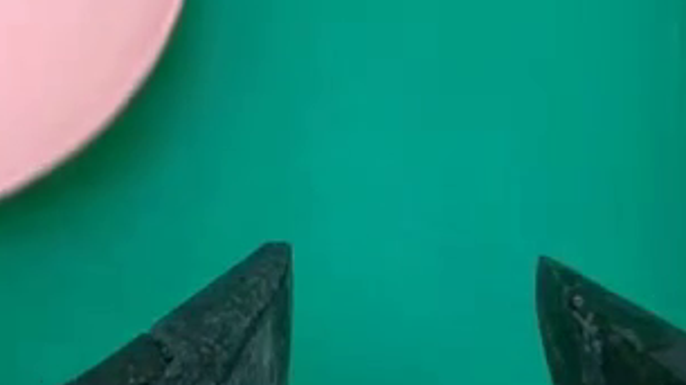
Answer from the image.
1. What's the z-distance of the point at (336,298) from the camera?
24.5 centimetres.
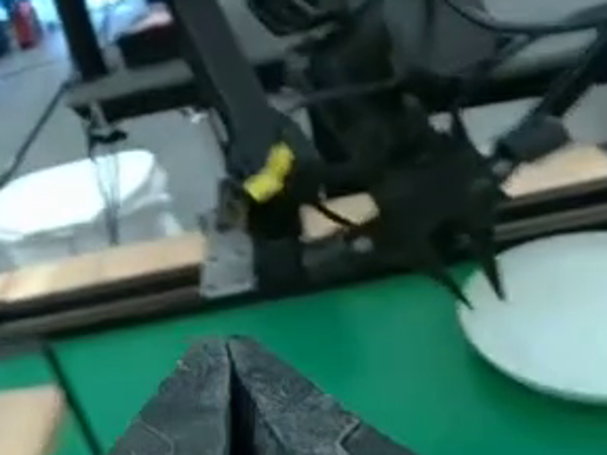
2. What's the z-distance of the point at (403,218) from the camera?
47.7 centimetres.
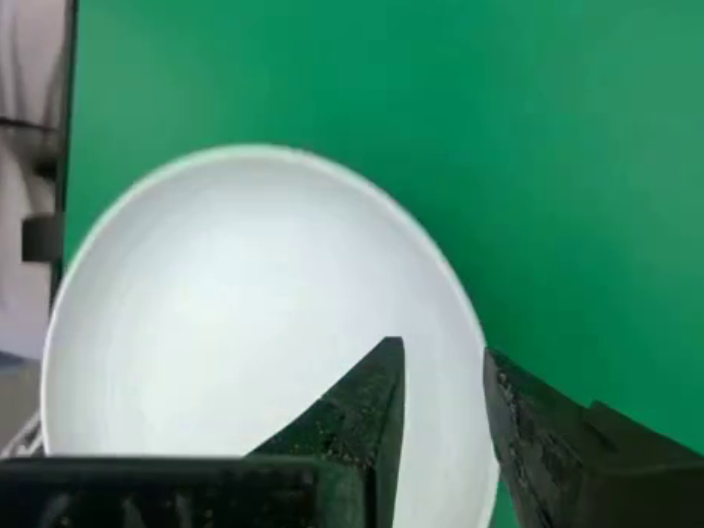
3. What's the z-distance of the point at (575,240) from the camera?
16.7 centimetres.
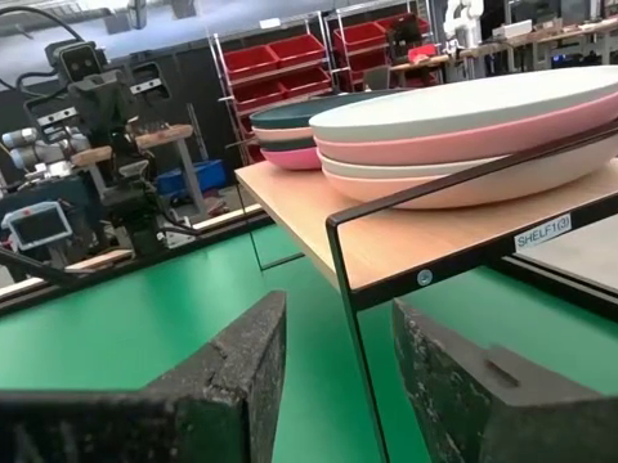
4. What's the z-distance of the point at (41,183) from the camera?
225.2 centimetres.
